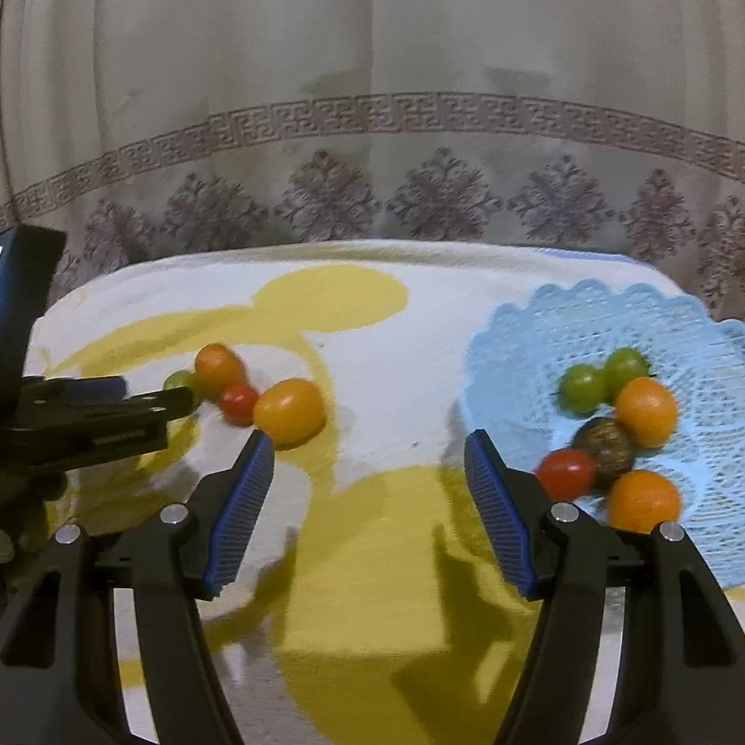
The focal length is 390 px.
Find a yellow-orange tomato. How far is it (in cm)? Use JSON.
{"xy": [291, 409], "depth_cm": 20.8}
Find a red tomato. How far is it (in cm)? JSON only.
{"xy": [566, 471], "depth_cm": 14.4}
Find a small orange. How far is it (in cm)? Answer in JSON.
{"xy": [646, 409], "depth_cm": 16.3}
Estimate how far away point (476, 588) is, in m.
0.14
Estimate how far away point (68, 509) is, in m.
0.17
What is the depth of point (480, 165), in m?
0.42
